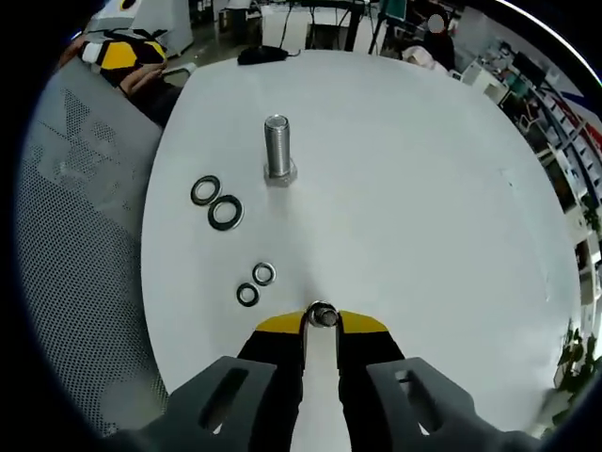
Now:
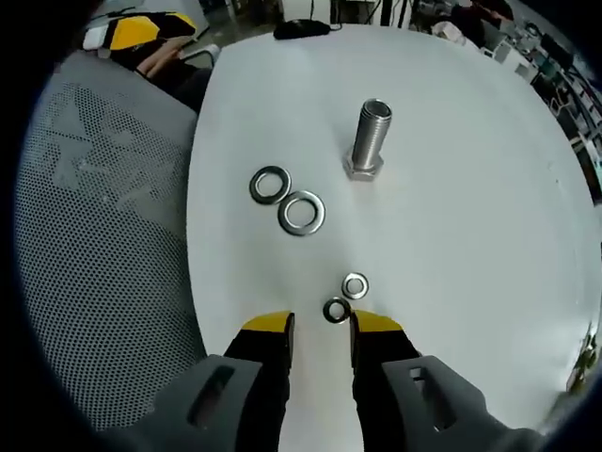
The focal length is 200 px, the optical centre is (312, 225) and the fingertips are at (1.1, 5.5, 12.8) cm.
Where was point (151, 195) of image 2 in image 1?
[117, 197]
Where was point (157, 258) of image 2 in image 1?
[117, 258]
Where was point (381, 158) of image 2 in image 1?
[294, 165]
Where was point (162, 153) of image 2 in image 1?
[129, 161]
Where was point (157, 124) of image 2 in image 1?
[129, 136]
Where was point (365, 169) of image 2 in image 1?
[279, 175]
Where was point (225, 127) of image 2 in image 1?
[181, 143]
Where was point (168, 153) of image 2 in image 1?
[135, 161]
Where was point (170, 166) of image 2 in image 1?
[135, 173]
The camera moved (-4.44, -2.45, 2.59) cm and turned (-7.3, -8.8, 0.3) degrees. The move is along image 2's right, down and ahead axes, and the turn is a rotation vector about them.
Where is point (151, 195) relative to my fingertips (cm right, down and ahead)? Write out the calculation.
Same point in image 1: (117, 197)
Lens distortion: too large to triangulate
Estimated depth ~ 14.7 cm
Right of the camera ~ -15.8 cm
Down from the camera ~ -3.0 cm
From the fingertips = (right, down, depth) - fingertips = (-15.8, -3.0, 14.7) - (1.1, 5.5, 12.8) = (-16.9, -8.5, 1.9) cm
Would the fingertips close on that exact spot? no
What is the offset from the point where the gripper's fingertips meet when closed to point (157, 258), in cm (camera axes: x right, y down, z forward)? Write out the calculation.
Same point in image 1: (117, 258)
Lens distortion: too large to triangulate
Estimated depth ~ 14.1 cm
Right of the camera ~ -14.3 cm
Down from the camera ~ 3.0 cm
From the fingertips = (right, down, depth) - fingertips = (-14.3, 3.0, 14.1) - (1.1, 5.5, 12.8) = (-15.4, -2.5, 1.3) cm
Would the fingertips close on that exact spot? no
